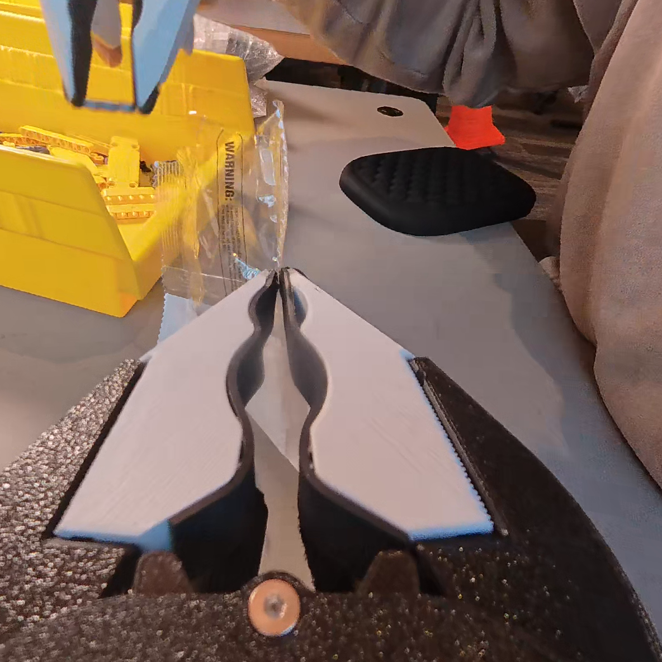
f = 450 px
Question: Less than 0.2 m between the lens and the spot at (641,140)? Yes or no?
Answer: No

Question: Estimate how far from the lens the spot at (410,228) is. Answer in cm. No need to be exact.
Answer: 38 cm

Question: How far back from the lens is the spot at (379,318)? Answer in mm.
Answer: 304 mm

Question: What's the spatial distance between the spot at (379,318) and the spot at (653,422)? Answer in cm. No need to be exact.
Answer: 15 cm

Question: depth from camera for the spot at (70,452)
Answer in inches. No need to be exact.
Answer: 3 in

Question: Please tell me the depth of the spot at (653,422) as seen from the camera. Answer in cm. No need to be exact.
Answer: 25 cm

